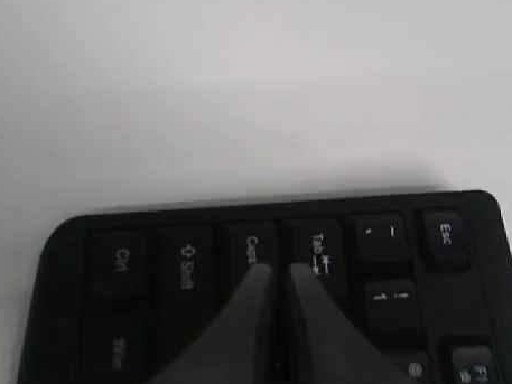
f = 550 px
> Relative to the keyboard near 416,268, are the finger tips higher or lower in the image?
lower
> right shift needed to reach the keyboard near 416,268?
yes
